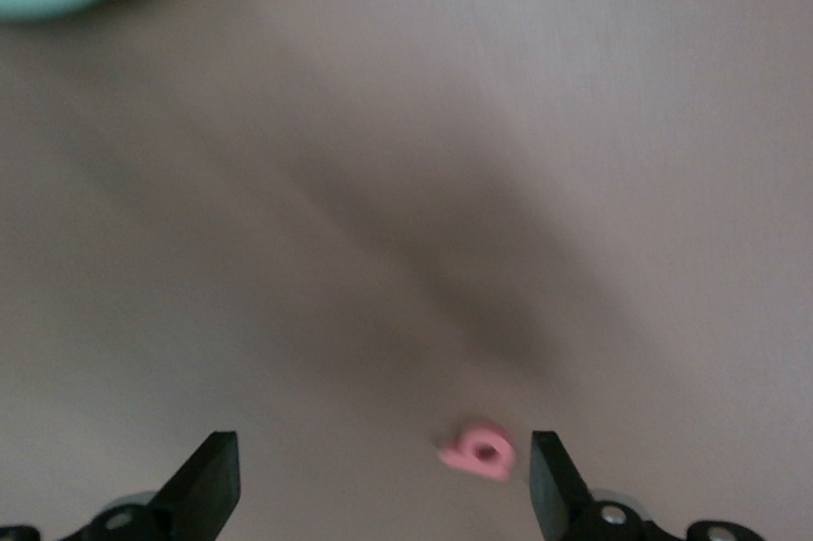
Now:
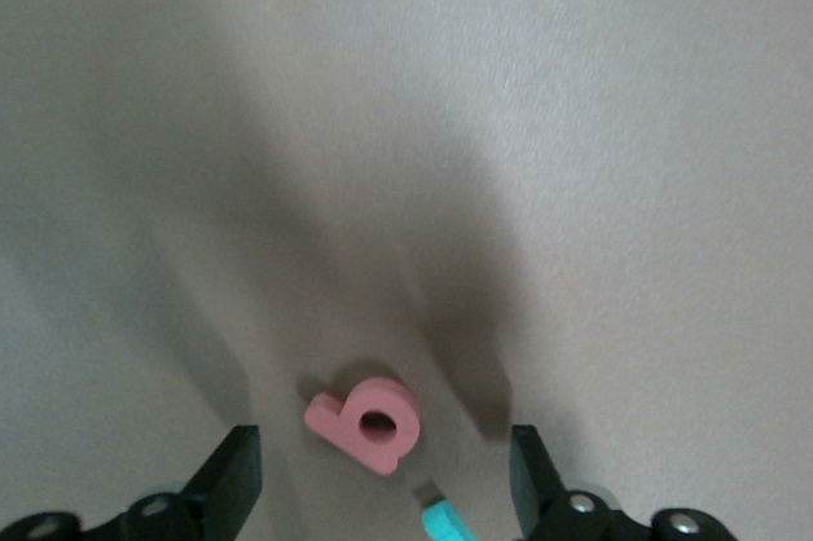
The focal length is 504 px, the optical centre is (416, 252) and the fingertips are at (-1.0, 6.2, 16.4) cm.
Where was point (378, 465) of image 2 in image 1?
[495, 476]
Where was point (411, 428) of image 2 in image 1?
[504, 452]
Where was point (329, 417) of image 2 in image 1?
[454, 454]
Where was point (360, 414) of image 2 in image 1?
[470, 449]
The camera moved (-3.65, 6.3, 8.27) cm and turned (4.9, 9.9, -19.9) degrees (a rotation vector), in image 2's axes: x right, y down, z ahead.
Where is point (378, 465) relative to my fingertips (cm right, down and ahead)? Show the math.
Same point in image 1: (495, 476)
Lens distortion: small
With the camera's turn undone = (495, 476) rotated by (-4.9, -9.9, 19.9) degrees = (318, 528)
Disparity in y = 528 − 465 = 63 px
Pixels from centre = 528 − 252 = 276 px
Depth = (focal length × move down − pixels from centre × move ahead) ÷ disparity = (504 × 6.3 − 276 × 8.27) ÷ 63 = (3175.2 − 2282.52) ÷ 63 = 892.68 ÷ 63 = 14.2 cm
Right of the camera = (x − centre x) × depth ÷ focal length = (378 − 416) × 14.2 ÷ 504 = -1.1 cm
Down from the camera = (y − centre y) × depth ÷ focal length = (465 − 252) × 14.2 ÷ 504 = 6.0 cm
Offset = (right, down, depth) − fingertips = (-1.1, 6.0, 14.2) − (-1.0, 6.2, 16.4) = (-0.1, -0.2, -2.2) cm
If I closed now, would that point be between the fingertips? yes
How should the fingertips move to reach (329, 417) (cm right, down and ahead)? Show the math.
Same point in image 1: (454, 454)
Lens distortion: small
With the camera's turn undone = (454, 454) rotated by (-4.9, -9.9, 19.9) degrees = (285, 494)
Disparity in y = 494 − 417 = 77 px
Pixels from centre = 494 − 252 = 242 px
Depth = (focal length × move down − pixels from centre × move ahead) ÷ disparity = (504 × 6.3 − 242 × 8.27) ÷ 77 = (3175.2 − 2001.34) ÷ 77 = 1173.86 ÷ 77 = 15.2 cm
Right of the camera = (x − centre x) × depth ÷ focal length = (329 − 416) × 15.2 ÷ 504 = -2.6 cm
Down from the camera = (y − centre y) × depth ÷ focal length = (417 − 252) × 15.2 ÷ 504 = 5.0 cm
Offset = (right, down, depth) − fingertips = (-2.6, 5.0, 15.2) − (-1.0, 6.2, 16.4) = (-1.6, -1.2, -1.2) cm
If I closed now, would that point be between the fingertips? maybe
